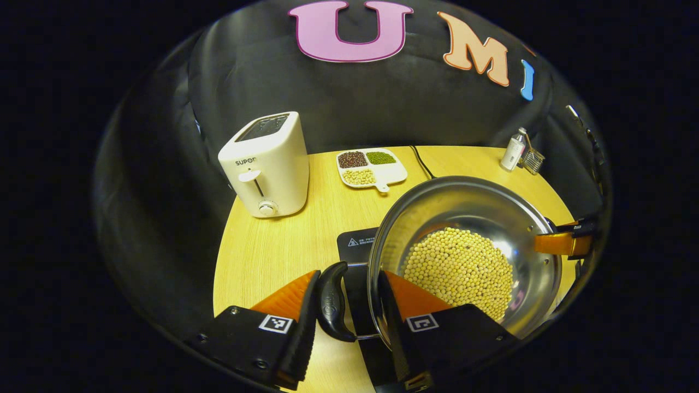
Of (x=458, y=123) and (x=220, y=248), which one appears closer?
(x=220, y=248)

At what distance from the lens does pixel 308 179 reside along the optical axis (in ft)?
1.280

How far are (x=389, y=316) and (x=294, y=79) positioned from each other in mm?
504

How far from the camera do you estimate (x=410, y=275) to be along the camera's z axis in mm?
175

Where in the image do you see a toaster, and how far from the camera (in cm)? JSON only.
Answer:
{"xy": [266, 164], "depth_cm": 22.5}

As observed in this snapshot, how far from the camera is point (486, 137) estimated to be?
47.2cm

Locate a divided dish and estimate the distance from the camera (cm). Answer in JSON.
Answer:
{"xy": [393, 173], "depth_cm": 38.2}

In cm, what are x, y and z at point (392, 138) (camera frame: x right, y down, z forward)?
(12.8, -21.3, 48.5)

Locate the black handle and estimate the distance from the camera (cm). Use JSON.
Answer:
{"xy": [330, 300], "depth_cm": 10.6}

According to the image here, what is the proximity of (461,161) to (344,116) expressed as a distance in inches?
14.74

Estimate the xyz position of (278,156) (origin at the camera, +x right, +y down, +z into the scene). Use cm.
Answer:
(-10.2, -7.1, 22.6)

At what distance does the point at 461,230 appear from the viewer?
207mm

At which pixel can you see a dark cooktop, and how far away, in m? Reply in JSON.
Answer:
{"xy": [355, 243], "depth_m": 0.220}

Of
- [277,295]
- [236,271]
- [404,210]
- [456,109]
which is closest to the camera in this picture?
[277,295]

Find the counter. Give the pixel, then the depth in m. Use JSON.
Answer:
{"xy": [273, 245], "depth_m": 0.261}

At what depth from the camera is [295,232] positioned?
28.2 centimetres

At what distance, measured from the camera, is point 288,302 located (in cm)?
8.9

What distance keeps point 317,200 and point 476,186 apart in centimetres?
27.6

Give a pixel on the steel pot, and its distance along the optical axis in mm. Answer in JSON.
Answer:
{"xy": [464, 218], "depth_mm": 209}

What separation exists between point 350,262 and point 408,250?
0.073 metres

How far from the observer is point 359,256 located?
0.207m

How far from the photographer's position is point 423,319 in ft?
0.202

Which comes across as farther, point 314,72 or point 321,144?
point 321,144
